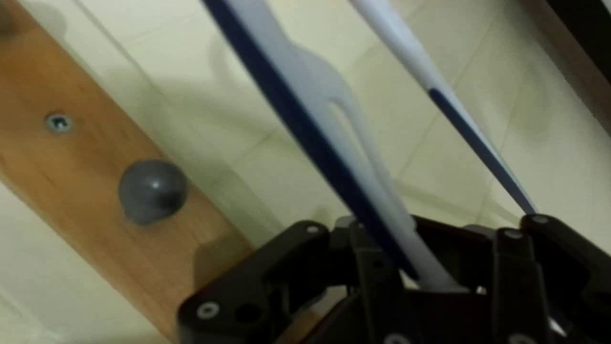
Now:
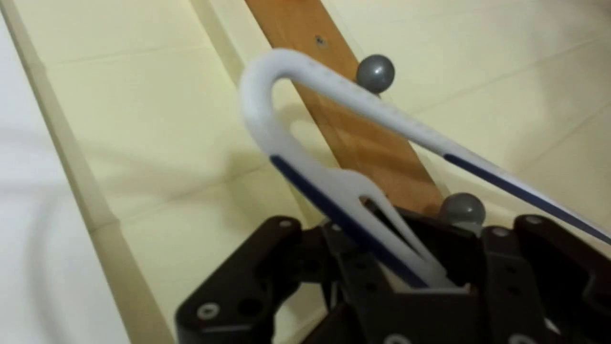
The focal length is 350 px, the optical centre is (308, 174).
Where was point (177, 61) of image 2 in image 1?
out of view
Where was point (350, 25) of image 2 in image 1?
[149, 32]
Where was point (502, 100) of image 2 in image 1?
[371, 84]
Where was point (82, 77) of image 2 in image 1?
out of view
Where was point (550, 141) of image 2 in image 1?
[426, 119]
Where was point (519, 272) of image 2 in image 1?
on the gripper
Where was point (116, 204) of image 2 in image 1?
out of view
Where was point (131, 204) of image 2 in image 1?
out of view
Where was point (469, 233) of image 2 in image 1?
on the gripper
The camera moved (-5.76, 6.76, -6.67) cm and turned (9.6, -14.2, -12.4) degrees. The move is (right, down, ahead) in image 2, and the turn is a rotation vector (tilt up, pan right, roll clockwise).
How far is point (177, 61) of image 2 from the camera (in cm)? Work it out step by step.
Same point in image 1: out of view, so can't triangulate
Depth: about 20.4 cm
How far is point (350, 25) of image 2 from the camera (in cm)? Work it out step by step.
Same point in image 1: (149, 32)
Lens distortion: small
Without the rotation = (149, 32) rotated by (-9.6, 14.2, 12.4) degrees = (273, 85)
Disparity in x = 273 - 350 = -77 px
Pixels from centre = 273 - 308 = -35 px
Depth = (focal length * move right - pixels from centre * move ahead) / disparity = (350 * (-5.76) - (-35) * (-6.67)) / (-77) = (-2016 - 233.45) / (-77) = -2249.45 / (-77) = 29.2 cm
